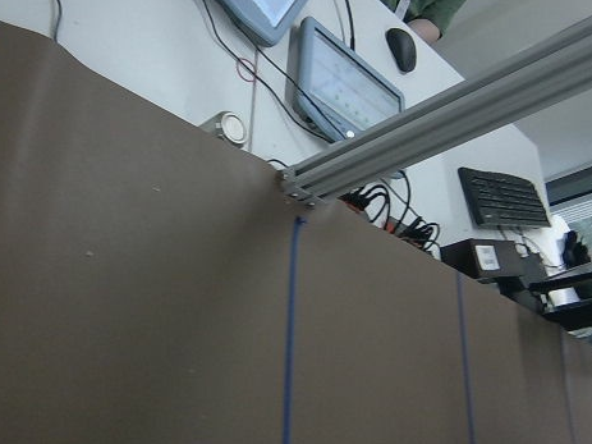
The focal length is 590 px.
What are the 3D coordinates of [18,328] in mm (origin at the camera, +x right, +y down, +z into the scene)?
(-215, 82, 454)

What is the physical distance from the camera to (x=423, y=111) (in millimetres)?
614

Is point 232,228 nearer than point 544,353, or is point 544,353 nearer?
point 232,228

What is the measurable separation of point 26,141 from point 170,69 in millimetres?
343

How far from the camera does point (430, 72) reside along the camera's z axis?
1449mm

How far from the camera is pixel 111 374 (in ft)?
1.642

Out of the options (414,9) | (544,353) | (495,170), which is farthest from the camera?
(414,9)

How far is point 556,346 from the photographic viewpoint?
1245 mm

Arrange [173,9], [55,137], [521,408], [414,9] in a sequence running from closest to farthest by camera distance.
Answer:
[55,137], [173,9], [521,408], [414,9]

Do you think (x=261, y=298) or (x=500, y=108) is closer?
(x=500, y=108)

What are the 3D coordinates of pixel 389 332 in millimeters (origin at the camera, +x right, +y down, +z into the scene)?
(126, 149, 816)

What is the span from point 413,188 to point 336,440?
631mm

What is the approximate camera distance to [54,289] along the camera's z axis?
484mm

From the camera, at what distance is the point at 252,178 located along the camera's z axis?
2.307 feet

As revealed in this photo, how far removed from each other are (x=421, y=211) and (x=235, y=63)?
491 millimetres

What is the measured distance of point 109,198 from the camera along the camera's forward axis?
548 mm

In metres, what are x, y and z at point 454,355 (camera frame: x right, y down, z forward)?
(0.243, 0.204, 0.928)

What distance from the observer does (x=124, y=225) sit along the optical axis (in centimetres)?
55.3

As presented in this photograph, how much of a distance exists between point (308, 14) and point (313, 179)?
53.1 centimetres

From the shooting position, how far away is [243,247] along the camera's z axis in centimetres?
65.9

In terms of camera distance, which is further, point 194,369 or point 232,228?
point 232,228

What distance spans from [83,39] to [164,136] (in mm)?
205

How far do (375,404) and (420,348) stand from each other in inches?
5.66
